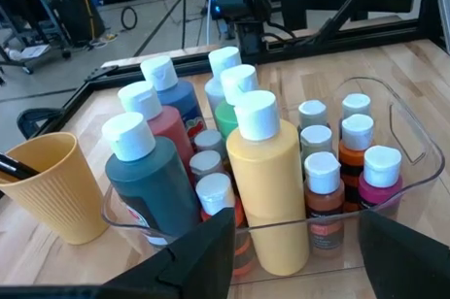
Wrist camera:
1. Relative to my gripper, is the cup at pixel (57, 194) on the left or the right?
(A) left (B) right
(A) left
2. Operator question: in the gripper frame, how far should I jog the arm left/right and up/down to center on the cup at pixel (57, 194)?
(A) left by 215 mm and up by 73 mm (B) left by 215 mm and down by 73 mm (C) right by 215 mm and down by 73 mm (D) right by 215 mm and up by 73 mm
(B) left by 215 mm and down by 73 mm
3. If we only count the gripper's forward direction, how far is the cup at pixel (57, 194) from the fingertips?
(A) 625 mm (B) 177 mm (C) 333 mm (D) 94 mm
(B) 177 mm
